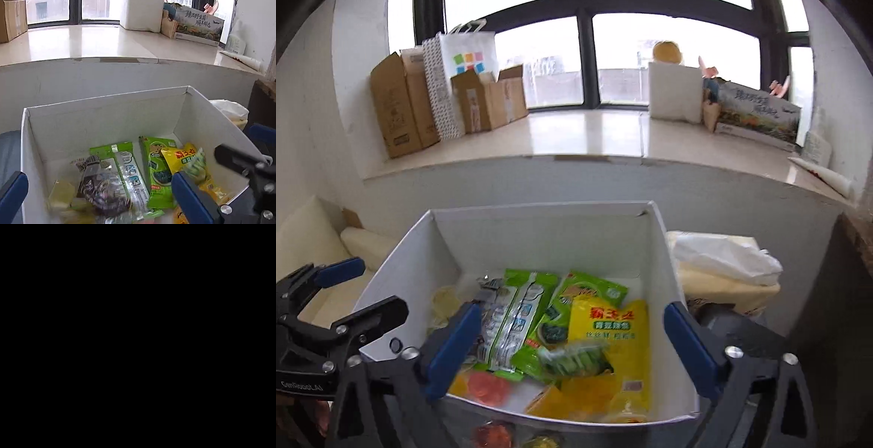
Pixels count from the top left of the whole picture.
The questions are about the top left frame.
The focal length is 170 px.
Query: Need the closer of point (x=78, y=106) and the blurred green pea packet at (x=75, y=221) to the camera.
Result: blurred green pea packet at (x=75, y=221)
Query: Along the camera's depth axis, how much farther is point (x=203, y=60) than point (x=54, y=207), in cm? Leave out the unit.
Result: 28.5
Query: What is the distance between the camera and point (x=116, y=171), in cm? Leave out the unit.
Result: 26.0
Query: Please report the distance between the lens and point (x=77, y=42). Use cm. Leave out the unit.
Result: 44.7
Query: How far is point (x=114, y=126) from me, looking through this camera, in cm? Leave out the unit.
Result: 28.5
